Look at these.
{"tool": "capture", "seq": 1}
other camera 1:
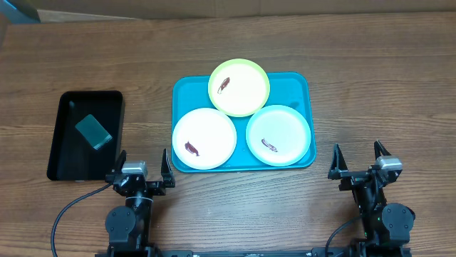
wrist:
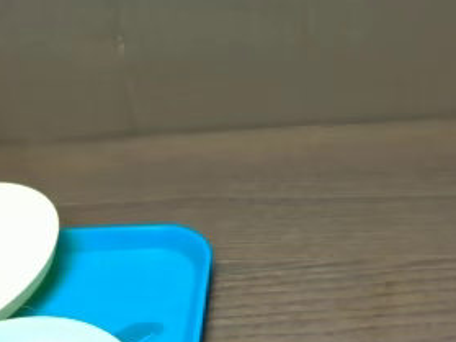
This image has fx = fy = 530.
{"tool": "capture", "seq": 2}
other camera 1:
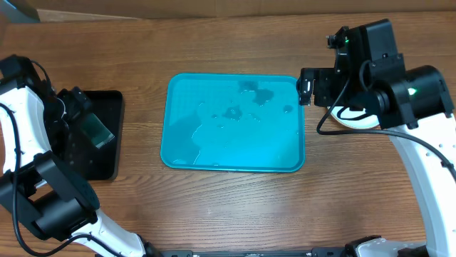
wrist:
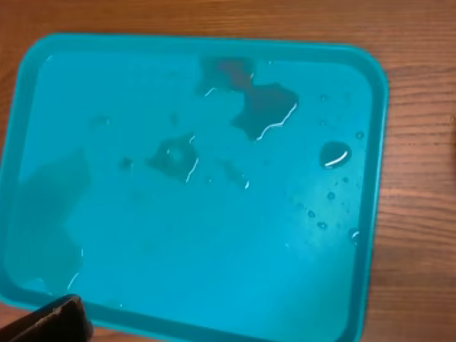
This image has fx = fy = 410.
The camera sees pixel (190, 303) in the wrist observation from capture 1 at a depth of 36.5cm.
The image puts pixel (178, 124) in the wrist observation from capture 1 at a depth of 63.4cm.
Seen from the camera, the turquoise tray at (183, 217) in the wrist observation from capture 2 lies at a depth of 42.8cm.
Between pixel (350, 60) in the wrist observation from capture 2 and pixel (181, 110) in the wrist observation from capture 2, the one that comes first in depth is pixel (350, 60) in the wrist observation from capture 2.
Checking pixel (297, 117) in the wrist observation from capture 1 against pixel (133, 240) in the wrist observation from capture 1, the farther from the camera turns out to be pixel (297, 117) in the wrist observation from capture 1.
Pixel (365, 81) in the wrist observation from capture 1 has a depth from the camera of 58.3cm.
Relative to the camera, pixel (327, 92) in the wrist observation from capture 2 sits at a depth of 39.0cm.
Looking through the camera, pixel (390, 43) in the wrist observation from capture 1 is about 56.0cm away.
